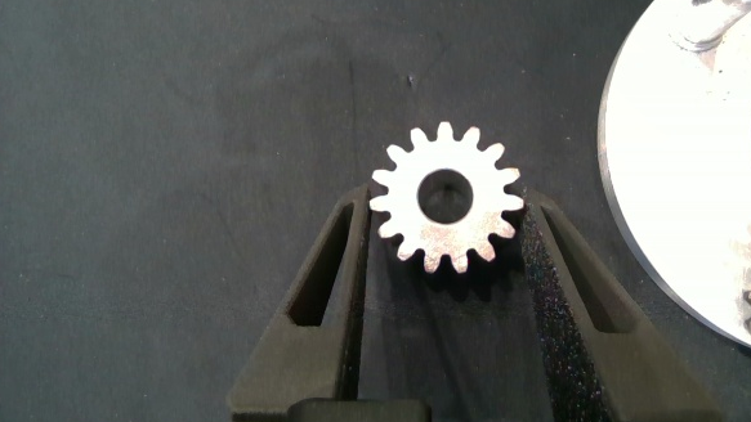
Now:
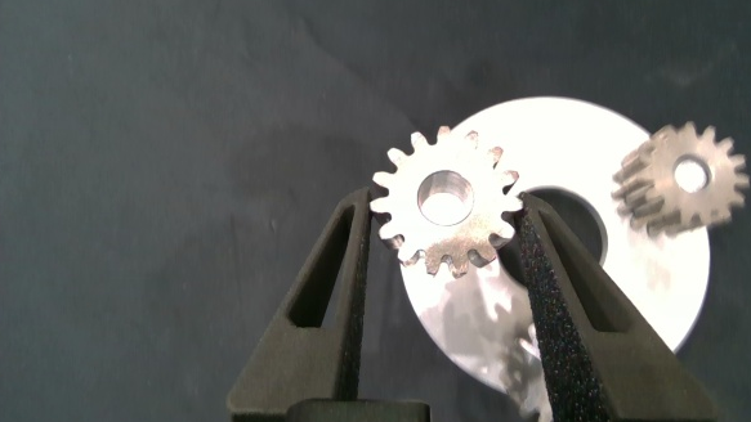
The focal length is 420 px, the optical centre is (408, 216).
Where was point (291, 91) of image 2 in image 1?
out of view
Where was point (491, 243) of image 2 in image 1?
on the gripper
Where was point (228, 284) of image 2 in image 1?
[342, 158]
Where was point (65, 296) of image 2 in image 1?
[110, 154]
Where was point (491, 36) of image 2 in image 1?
out of view
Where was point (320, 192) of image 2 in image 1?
[483, 40]
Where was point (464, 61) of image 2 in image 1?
out of view
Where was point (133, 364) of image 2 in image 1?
[202, 255]
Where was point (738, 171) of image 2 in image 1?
out of view
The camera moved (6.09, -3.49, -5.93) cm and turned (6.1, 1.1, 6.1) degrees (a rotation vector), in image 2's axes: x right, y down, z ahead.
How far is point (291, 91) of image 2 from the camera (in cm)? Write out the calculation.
Same point in image 1: out of view, so can't triangulate
Depth by eye: about 22.0 cm
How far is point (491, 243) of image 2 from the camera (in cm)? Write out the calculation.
Same point in image 1: it moves with the camera, so can't triangulate
Depth by eye: about 11.3 cm
